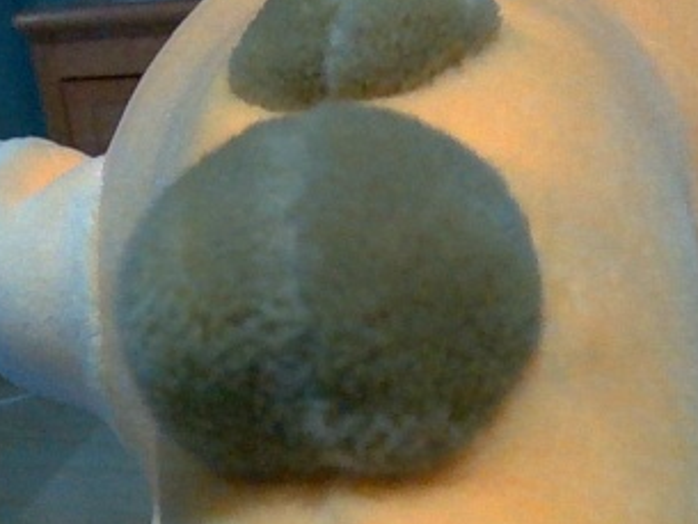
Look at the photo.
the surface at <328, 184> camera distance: 0.063 metres
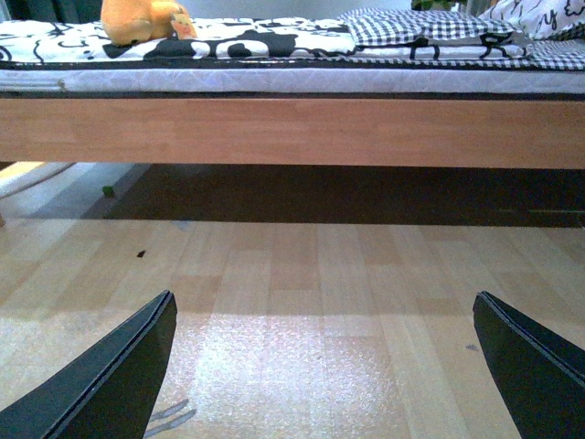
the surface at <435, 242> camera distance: 1.072 metres
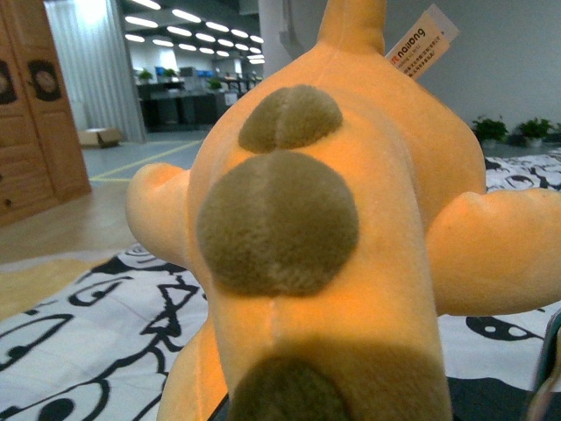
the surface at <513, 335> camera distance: 0.415 metres
